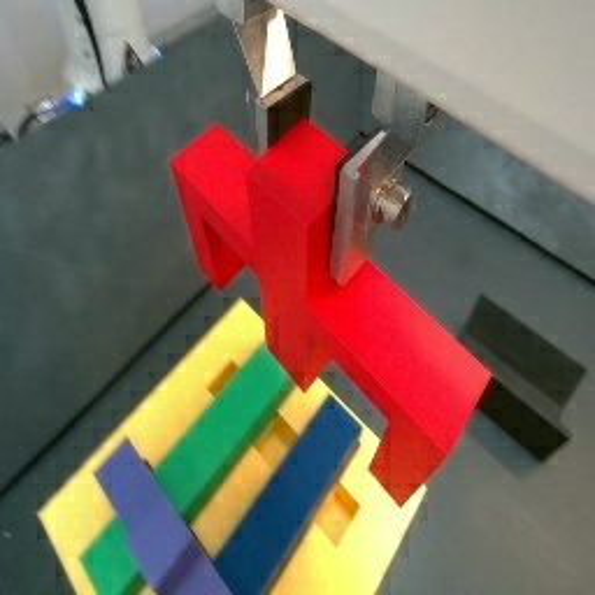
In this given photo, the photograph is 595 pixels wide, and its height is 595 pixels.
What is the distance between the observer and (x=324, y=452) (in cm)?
29.5

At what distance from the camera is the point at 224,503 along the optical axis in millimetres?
301

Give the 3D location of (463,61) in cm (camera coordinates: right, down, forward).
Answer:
(3.0, -3.1, 6.3)

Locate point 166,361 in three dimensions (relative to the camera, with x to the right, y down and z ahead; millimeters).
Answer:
(-146, 54, 426)

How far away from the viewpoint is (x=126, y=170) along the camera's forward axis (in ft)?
1.363

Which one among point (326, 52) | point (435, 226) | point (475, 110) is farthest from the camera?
point (326, 52)

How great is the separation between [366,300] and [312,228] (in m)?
0.037

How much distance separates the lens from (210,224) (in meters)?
0.199

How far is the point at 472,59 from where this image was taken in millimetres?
61

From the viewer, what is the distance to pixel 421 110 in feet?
0.316

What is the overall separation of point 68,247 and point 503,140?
420mm

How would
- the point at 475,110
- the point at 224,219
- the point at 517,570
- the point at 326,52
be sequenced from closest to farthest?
1. the point at 475,110
2. the point at 224,219
3. the point at 517,570
4. the point at 326,52

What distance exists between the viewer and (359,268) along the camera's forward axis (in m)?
0.150

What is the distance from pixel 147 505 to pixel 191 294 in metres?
0.234

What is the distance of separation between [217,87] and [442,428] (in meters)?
0.454

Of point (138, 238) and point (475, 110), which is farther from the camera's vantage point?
point (138, 238)

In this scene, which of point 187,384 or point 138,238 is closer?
point 187,384

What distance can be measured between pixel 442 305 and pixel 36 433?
1.563 feet

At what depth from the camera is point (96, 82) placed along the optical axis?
0.532 m

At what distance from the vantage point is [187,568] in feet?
0.766

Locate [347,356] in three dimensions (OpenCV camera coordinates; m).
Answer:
(0.022, 0.016, 0.140)

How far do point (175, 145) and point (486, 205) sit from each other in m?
0.448

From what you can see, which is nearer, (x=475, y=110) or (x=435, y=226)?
(x=475, y=110)
